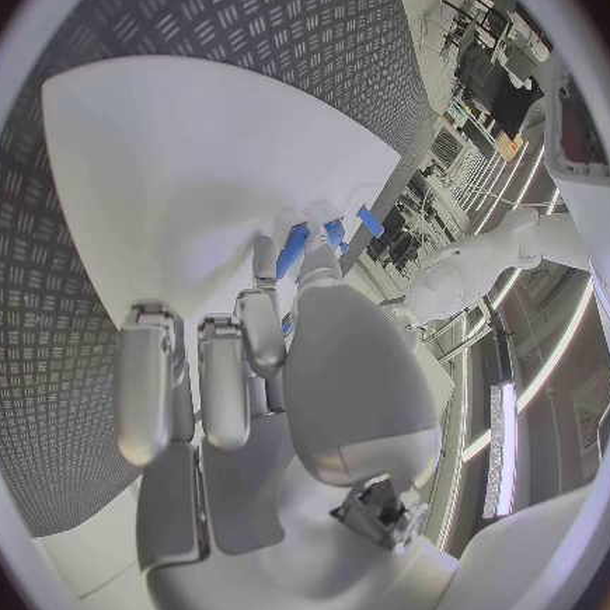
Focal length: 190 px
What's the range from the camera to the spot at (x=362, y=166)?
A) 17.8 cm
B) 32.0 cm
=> A
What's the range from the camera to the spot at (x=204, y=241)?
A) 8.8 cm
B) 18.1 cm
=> A
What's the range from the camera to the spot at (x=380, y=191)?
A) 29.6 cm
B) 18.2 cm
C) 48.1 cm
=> A
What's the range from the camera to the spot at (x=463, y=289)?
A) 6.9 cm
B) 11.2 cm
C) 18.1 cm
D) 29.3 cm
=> D
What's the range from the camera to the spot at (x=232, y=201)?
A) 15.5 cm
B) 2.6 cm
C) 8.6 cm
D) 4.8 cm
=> C
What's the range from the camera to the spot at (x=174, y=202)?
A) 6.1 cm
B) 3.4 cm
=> A
